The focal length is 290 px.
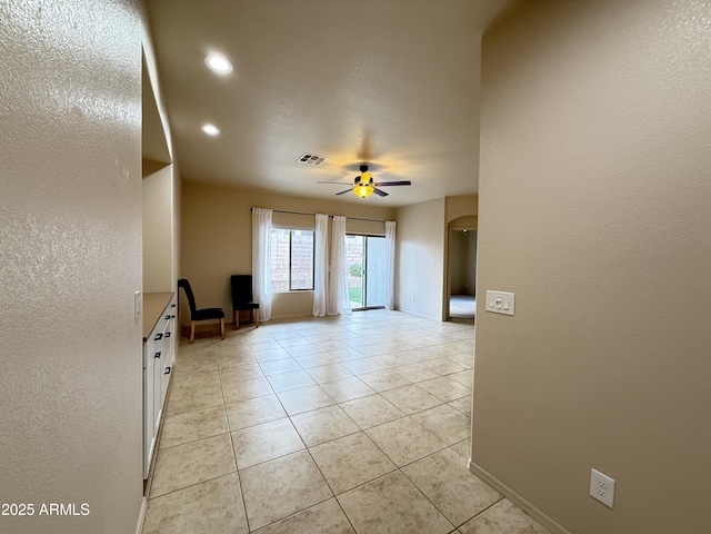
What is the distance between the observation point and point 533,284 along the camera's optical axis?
58.5 inches

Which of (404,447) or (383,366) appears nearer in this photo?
(404,447)

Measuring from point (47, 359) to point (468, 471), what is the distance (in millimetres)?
2134

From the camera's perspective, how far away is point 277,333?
5.05m

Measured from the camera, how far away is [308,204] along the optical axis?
6.35m

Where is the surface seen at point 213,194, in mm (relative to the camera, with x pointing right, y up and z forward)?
(-2665, 1369, 5504)

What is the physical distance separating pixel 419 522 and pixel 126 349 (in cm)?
160

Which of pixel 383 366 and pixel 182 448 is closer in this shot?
pixel 182 448

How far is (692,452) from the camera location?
3.40ft

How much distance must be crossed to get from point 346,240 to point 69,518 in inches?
250

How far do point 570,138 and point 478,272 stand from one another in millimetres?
775

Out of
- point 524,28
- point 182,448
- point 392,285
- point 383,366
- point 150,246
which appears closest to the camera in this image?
point 524,28

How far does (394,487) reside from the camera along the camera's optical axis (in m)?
1.70

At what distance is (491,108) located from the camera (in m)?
1.67

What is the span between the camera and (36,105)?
0.51 m

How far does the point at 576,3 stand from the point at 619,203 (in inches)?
36.9

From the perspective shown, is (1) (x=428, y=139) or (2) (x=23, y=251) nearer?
(2) (x=23, y=251)

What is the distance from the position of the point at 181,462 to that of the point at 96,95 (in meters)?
2.07

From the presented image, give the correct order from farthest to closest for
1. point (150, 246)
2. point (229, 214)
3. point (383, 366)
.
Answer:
point (229, 214)
point (383, 366)
point (150, 246)

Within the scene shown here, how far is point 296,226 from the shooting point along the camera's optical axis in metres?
6.21

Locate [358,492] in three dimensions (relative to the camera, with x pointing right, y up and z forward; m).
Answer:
(0.02, -1.28, 1.66)

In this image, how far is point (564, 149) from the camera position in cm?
136

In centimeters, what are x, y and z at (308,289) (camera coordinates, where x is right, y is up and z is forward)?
(-105, -51, 652)
